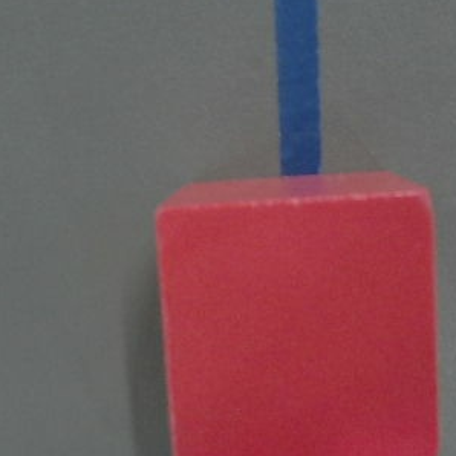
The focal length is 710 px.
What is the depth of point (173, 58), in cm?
16.7
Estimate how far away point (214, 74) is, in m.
0.168
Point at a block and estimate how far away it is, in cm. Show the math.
Position in the image: (296, 279)
Opposite edges: (165, 330), (435, 317)
Apparent span = √((435 - 165)² + (330 - 317)²) = 270 px
True span ≈ 4.8 cm
Depth = focal length · true span / apparent span = 710 · 4.8 / 270 = 12.6 cm
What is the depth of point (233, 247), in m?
0.123
